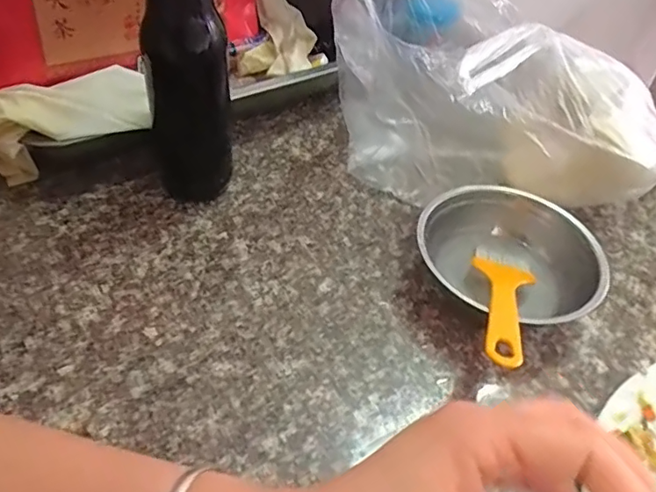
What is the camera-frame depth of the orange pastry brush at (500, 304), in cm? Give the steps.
Edge pixels: (510, 263), (495, 364)
Actual size across the line of sight ≈ 6.4 cm
Apparent size = √((510 - 495)² + (364 - 263)²) = 102 px
Focal length ≈ 550 px
Depth = focal length · actual size / apparent size = 550 · 6.4 / 102 = 34.5 cm
